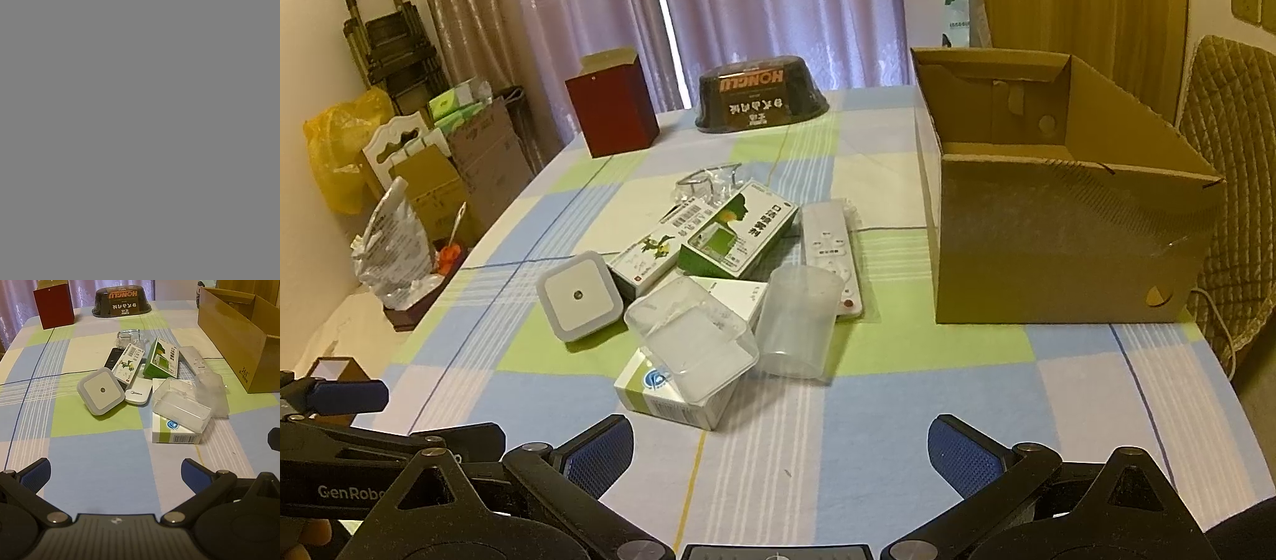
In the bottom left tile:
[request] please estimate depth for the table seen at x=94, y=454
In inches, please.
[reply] Estimated at 10.7 inches.
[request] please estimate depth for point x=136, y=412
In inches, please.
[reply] Estimated at 12.8 inches.
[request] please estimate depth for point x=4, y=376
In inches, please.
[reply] Estimated at 15.7 inches.
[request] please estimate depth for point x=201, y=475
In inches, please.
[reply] Estimated at 4.4 inches.
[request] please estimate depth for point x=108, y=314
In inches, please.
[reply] Estimated at 23.2 inches.
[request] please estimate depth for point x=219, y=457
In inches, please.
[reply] Estimated at 10.6 inches.
